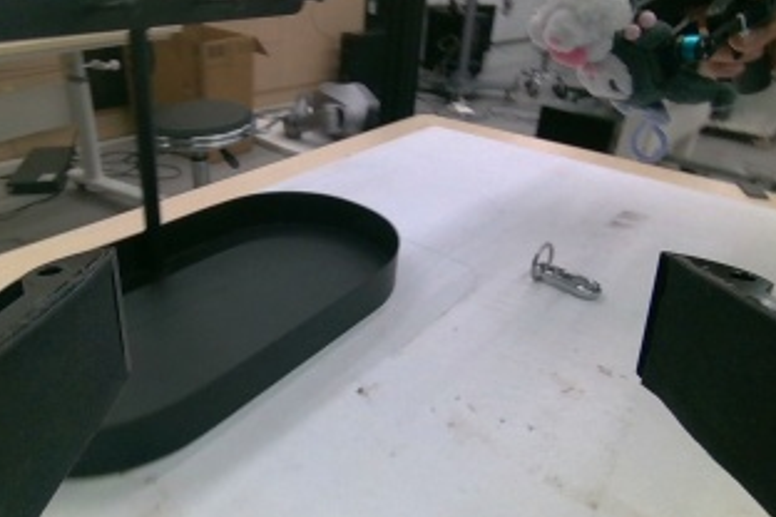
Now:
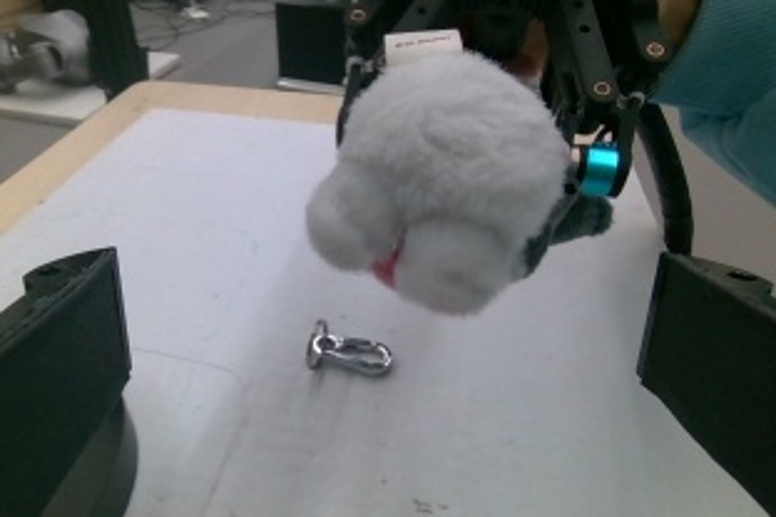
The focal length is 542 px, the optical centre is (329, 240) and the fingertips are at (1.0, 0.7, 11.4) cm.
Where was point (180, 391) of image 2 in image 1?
[428, 265]
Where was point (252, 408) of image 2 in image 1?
[480, 286]
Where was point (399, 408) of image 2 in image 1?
[598, 319]
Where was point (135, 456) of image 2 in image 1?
[394, 280]
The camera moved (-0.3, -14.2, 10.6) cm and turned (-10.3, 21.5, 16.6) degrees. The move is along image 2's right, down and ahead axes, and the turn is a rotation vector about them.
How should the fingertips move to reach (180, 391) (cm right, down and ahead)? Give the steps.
In image 1: (428, 265)
Lens distortion: small
Corrected for the turn = (428, 265) rotated by (10.3, -21.5, -16.6) degrees = (213, 167)
Disparity in y = 167 − 391 = -224 px
Pixels from centre = 167 − 240 = -73 px
Depth = (focal length × move down − pixels from centre × move ahead) ÷ disparity = (542 × (-14.2) − (-73) × 10.6) ÷ (-224) = (-7696.4 − (-773.8)) ÷ (-224) = -6922.6 ÷ (-224) = 30.9 cm
Right of the camera = (x − centre x) × depth ÷ focal length = (180 − 329) × 30.9 ÷ 542 = -8.5 cm
Down from the camera = (y − centre y) × depth ÷ focal length = (391 − 240) × 30.9 ÷ 542 = 8.6 cm
From the fingertips = (right, down, depth) − fingertips = (-8.5, 8.6, 30.9) − (1.0, 0.7, 11.4) = (-9.5, 7.9, 19.5) cm
Is that point where the fingertips would close? no
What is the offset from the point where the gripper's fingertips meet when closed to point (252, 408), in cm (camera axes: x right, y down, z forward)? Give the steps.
In image 1: (480, 286)
Lens distortion: small
Corrected for the turn = (480, 286) rotated by (10.3, -21.5, -16.6) degrees = (268, 174)
Disparity in y = 174 − 408 = -234 px
Pixels from centre = 174 − 240 = -66 px
Depth = (focal length × move down − pixels from centre × move ahead) ÷ disparity = (542 × (-14.2) − (-66) × 10.6) ÷ (-234) = (-7696.4 − (-699.6)) ÷ (-234) = -6996.8 ÷ (-234) = 29.9 cm
Right of the camera = (x − centre x) × depth ÷ focal length = (252 − 329) × 29.9 ÷ 542 = -4.2 cm
Down from the camera = (y − centre y) × depth ÷ focal length = (408 − 240) × 29.9 ÷ 542 = 9.3 cm
From the fingertips = (right, down, depth) − fingertips = (-4.2, 9.3, 29.9) − (1.0, 0.7, 11.4) = (-5.2, 8.6, 18.5) cm
Is that point where the fingertips would close? no
